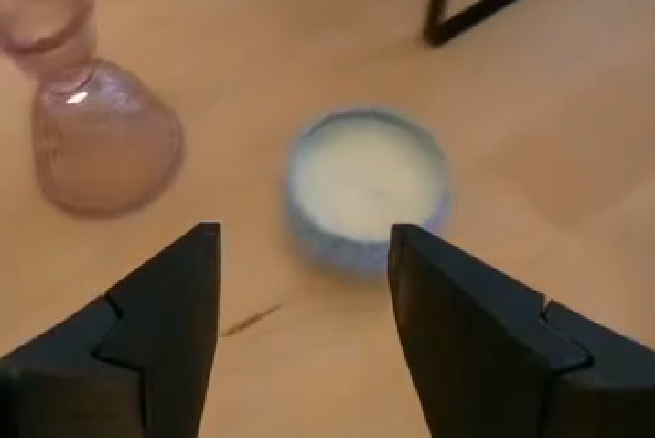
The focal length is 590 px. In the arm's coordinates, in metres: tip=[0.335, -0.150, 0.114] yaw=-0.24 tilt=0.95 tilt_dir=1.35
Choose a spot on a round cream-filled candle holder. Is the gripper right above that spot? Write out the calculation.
Round cream-filled candle holder: at (350, 248)
Where the gripper would land: (289, 394)
Offset right in the image ≈ 0.023 m
Offset up in the image ≈ 0.042 m
Image right, in the arm's axes = (cos(yaw), sin(yaw)) = (cos(-0.24), sin(-0.24)) = (0.971, -0.238)
Image up, in the arm's axes = (-sin(yaw), cos(yaw)) = (0.238, 0.971)
Move = offset right · image right + offset up · image up = 0.023 · (0.971, -0.238) + 0.042 · (0.238, 0.971) = (0.032, 0.035) m
Goal = tip + move = (0.335, -0.150) + (0.032, 0.035) = (0.367, -0.115) m
Length of the move = √(0.032² + 0.035²) = 0.047 m
Lined up (within 0.02 m)? 0.047 ≥ 0.02, so no
